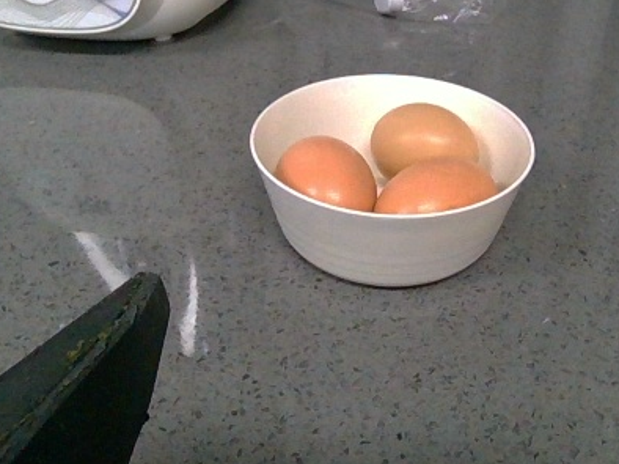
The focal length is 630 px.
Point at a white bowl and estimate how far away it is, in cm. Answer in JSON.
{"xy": [366, 247], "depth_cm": 23.3}
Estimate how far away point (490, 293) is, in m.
0.25
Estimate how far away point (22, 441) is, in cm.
6.4
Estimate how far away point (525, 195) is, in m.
0.32
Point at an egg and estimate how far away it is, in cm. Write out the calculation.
Position in the image: (321, 167)
Opposite edges: (283, 154), (376, 185)
Size in pixels = √((376 - 283)² + (185 - 154)²) = 98 px
Real size ≈ 4.2 cm
Distance from the camera = focal length × real size / size in pixels = 630 × 4.2 / 98 = 27.0 cm
